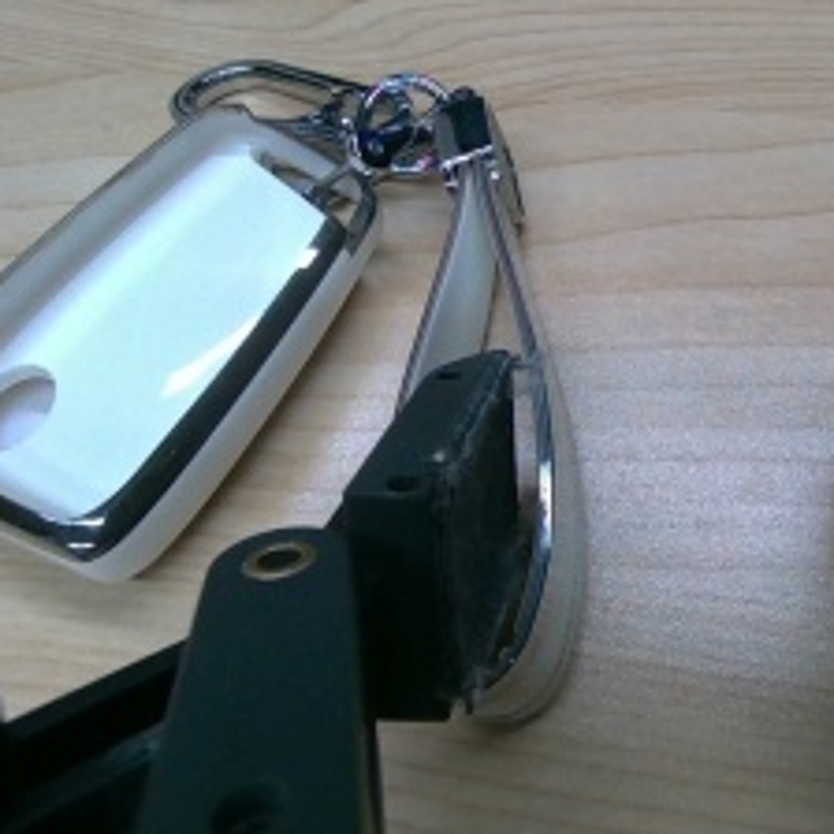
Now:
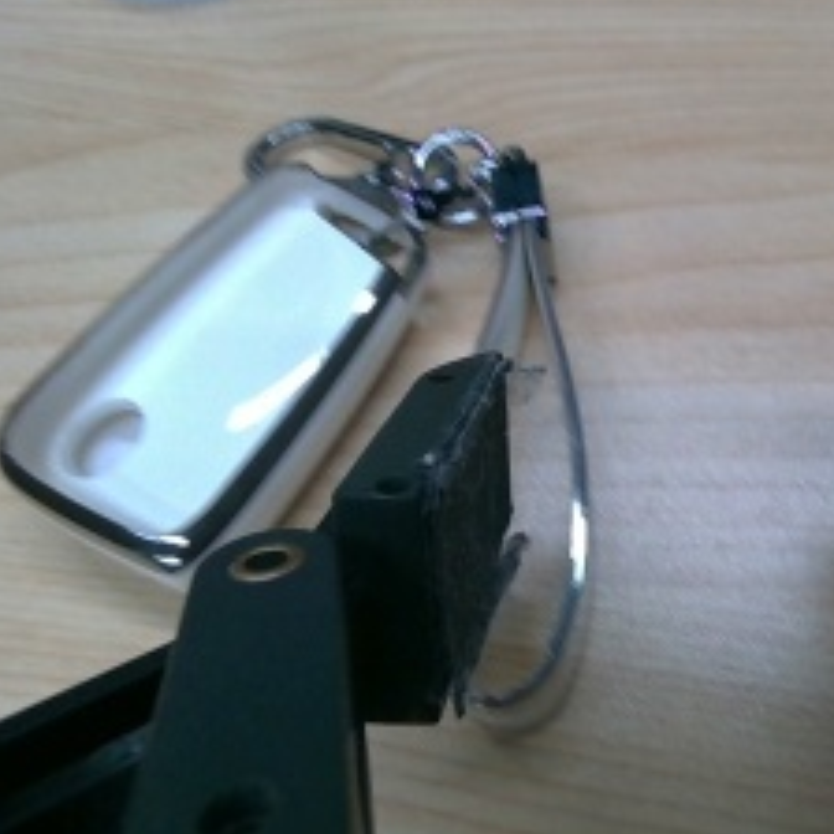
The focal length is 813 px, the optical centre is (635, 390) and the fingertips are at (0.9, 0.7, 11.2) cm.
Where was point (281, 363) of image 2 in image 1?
[217, 325]
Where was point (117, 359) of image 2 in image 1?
[25, 321]
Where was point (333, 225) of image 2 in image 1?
[272, 173]
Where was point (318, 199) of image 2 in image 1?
[256, 144]
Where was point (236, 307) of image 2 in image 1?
[165, 263]
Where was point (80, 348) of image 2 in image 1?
out of view
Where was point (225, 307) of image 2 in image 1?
[152, 263]
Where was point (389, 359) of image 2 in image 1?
[333, 321]
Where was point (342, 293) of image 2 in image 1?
[284, 248]
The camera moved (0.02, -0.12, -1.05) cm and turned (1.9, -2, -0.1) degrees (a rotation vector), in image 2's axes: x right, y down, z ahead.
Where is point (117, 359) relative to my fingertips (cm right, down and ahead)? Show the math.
In image 1: (25, 321)
Lens distortion: small
Without the rotation = (25, 321) rotated by (-1.9, 2, 0.1) degrees = (70, 348)
Parallax in x = 70 - 117 = -47 px
Pixels from centre = 70 - 635 = -565 px
Depth = (focal length * move right - pixels from centre * move ahead) / parallax = (813 * 0.02 - (-565) * (-1.05)) / (-47) = (16.26 - 593.25) / (-47) = -576.99 / (-47) = 12.3 cm
Right of the camera = (x - centre x) * depth / focal length = (117 - 635) * 12.3 / 813 = -7.8 cm
Down from the camera = (y - centre y) * depth / focal length = (359 - 390) * 12.3 / 813 = -0.5 cm
Offset = (right, down, depth) - fingertips = (-7.8, -0.5, 12.3) - (0.9, 0.7, 11.2) = (-8.7, -1.2, 1.1) cm
If I closed now, would that point be between the fingertips? no
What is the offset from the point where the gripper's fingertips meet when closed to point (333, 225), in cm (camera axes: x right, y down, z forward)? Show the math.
In image 1: (272, 173)
Lens distortion: small
Without the rotation = (272, 173) rotated by (-1.9, 2, 0.1) degrees = (309, 204)
Parallax in x = 309 - 333 = -24 px
Pixels from centre = 309 - 635 = -326 px
Depth = (focal length * move right - pixels from centre * move ahead) / parallax = (813 * 0.02 - (-326) * (-1.05)) / (-24) = (16.26 - 342.3) / (-24) = -326.04 / (-24) = 13.6 cm
Right of the camera = (x - centre x) * depth / focal length = (333 - 635) * 13.6 / 813 = -5.1 cm
Down from the camera = (y - centre y) * depth / focal length = (225 - 390) * 13.6 / 813 = -2.8 cm
Offset = (right, down, depth) - fingertips = (-5.1, -2.8, 13.6) - (0.9, 0.7, 11.2) = (-6.0, -3.5, 2.4) cm
If I closed now, would that point be between the fingertips? no
